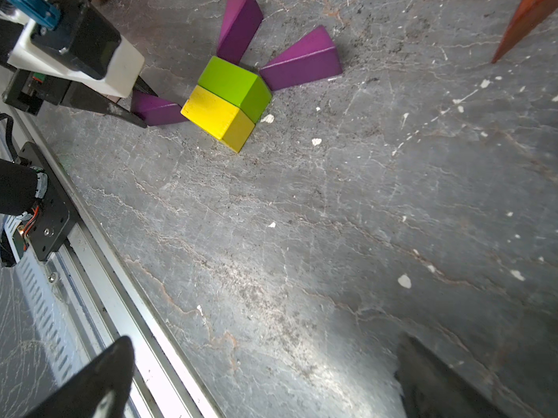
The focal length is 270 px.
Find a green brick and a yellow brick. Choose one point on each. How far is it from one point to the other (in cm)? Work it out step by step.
Green brick: at (227, 80), depth ≈ 23.0 cm
Yellow brick: at (206, 110), depth ≈ 23.2 cm
Gap across the image ≈ 3.0 cm
Depth gap = 23.2 − 23.0 = 0.2 cm
Straight-line distance = √(gap across the image² + depth gap²) = √(3.0² + 0.2²) = 3.0 cm
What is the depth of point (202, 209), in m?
0.247
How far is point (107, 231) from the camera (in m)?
0.295
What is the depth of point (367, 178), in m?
0.191
